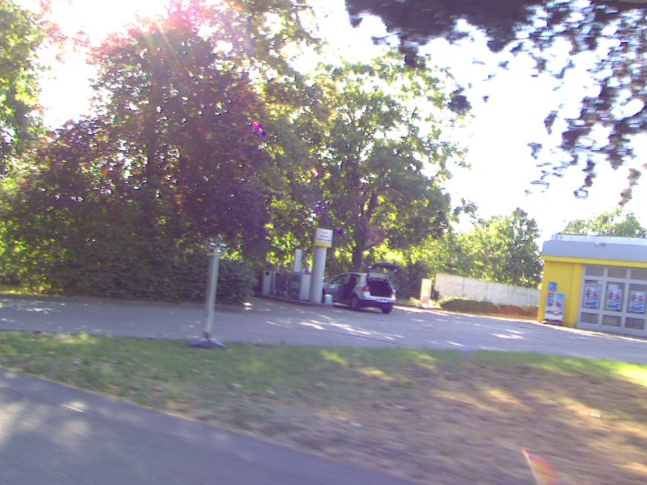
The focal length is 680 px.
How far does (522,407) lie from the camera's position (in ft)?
27.1

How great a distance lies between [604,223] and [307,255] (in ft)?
160

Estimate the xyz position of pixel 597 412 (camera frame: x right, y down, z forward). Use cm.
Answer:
(341, 203, 808)

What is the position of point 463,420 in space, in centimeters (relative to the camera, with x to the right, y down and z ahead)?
(155, 189, 730)

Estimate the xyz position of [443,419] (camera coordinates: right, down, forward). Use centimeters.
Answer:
(131, 186, 725)

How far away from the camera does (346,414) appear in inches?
277

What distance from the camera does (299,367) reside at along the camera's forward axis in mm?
10132

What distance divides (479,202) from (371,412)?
3166 centimetres

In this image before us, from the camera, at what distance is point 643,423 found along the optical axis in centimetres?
775

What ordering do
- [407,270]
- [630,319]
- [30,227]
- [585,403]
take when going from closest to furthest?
1. [585,403]
2. [30,227]
3. [630,319]
4. [407,270]

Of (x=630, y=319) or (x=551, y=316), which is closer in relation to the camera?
(x=630, y=319)

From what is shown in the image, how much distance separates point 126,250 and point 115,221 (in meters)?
0.99

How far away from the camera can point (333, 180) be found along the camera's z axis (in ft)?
109

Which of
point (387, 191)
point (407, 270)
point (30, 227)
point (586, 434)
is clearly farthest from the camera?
point (407, 270)

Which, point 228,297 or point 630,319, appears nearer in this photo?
point 228,297

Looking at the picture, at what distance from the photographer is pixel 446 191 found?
40.4 metres

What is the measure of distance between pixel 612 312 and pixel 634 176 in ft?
71.3

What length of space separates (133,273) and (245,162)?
202 inches

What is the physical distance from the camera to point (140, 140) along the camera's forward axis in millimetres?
18888

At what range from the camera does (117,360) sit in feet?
30.0

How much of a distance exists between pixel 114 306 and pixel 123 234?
1.92 m

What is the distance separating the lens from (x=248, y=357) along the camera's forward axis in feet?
35.3

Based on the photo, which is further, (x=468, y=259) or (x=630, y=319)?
(x=468, y=259)
